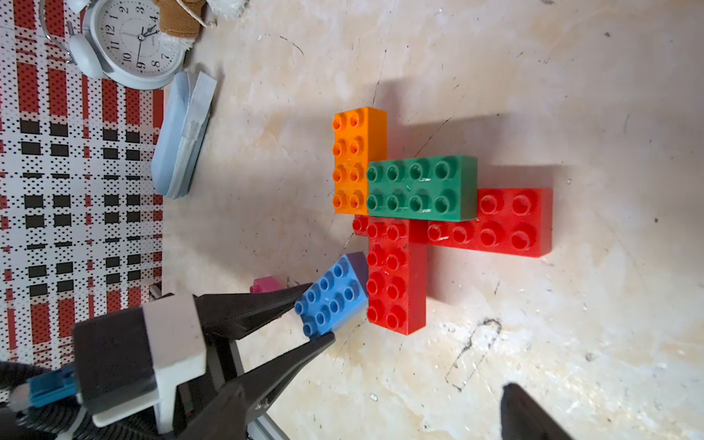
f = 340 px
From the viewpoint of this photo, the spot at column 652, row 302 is 14 centimeters away.
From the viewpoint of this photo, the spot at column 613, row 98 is 15 centimeters away.
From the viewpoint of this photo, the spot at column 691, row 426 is 14 centimeters away.
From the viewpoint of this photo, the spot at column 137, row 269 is 69 centimeters away.
